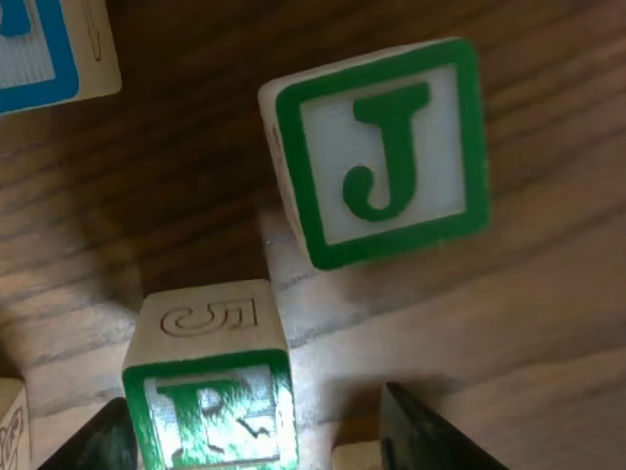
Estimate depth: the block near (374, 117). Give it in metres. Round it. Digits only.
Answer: 0.07
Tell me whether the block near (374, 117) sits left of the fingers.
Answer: no
